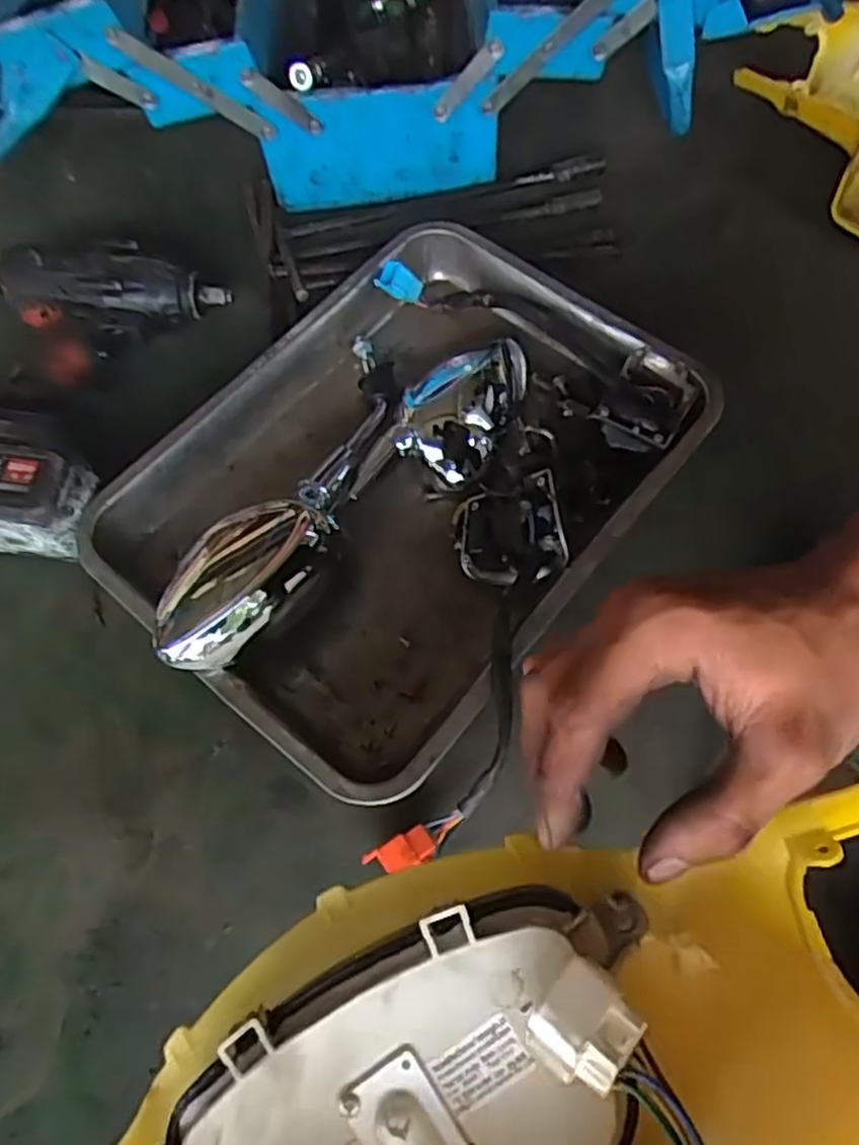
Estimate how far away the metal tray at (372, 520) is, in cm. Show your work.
Opposite edges: (574, 289), (230, 710)
Real size ≈ 38.8 cm
Size in the image = √((574 − 230)² + (710 − 289)²) = 544 px
Focal length ≈ 750 px
Depth = focal length × real size / size in the image = 750 × 38.8 / 544 = 53.5 cm
